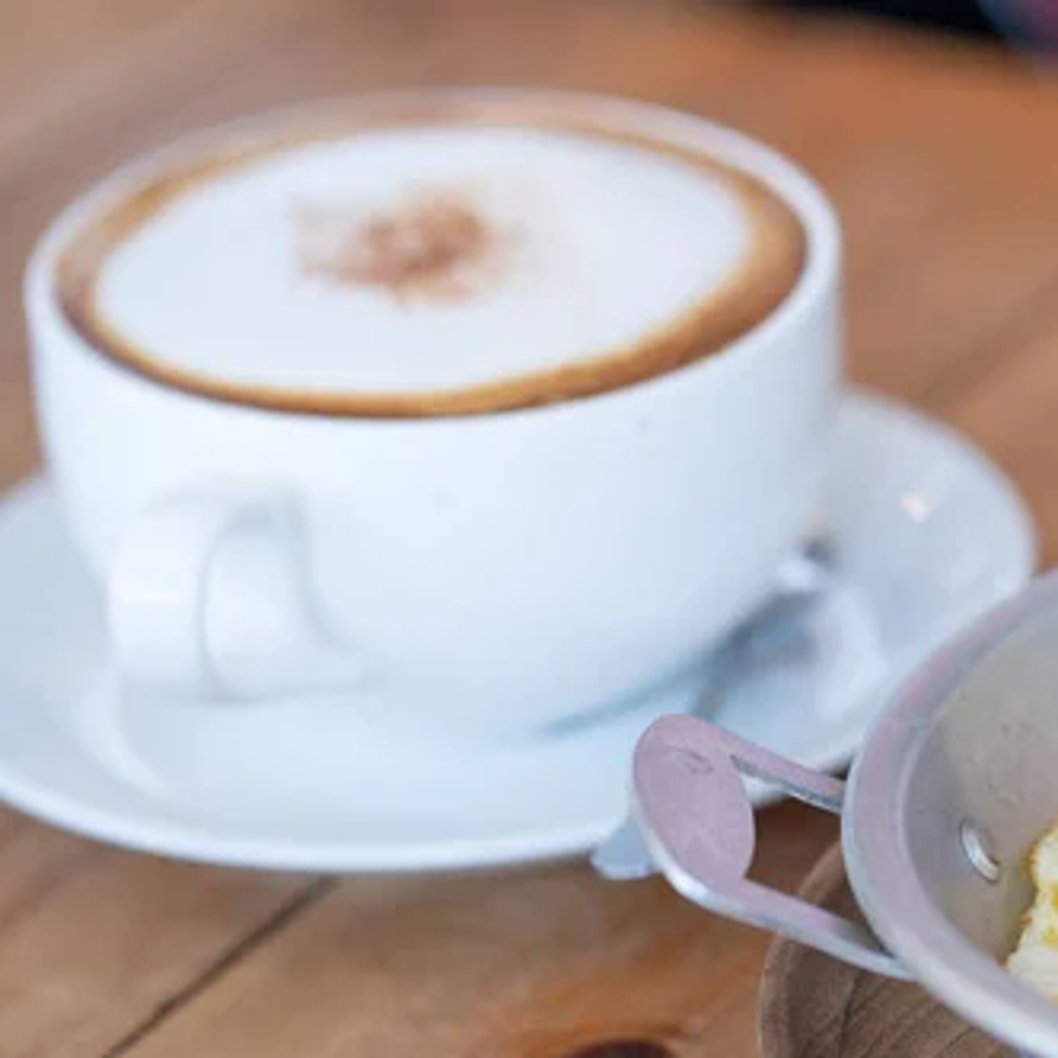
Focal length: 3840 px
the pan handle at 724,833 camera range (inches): 17
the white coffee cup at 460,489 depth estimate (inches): 20
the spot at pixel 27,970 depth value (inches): 21
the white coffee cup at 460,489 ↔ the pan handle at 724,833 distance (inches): 4
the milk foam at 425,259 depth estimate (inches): 22
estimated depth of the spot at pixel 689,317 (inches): 21
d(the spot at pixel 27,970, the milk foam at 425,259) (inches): 5
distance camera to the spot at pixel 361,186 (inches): 23
